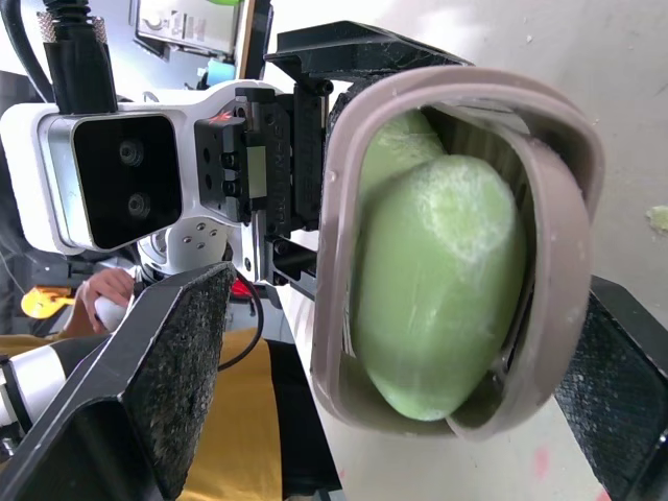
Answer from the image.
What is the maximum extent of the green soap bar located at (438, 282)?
1.7 inches

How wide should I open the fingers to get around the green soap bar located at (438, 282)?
1.0 inches

